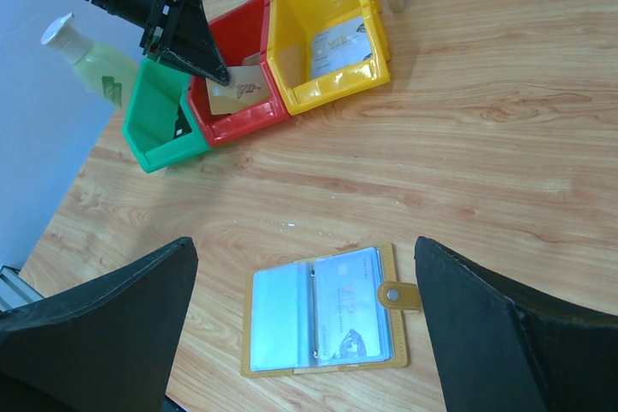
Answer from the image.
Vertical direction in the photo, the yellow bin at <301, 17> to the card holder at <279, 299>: down.
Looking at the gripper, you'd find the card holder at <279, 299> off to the left in this shot.
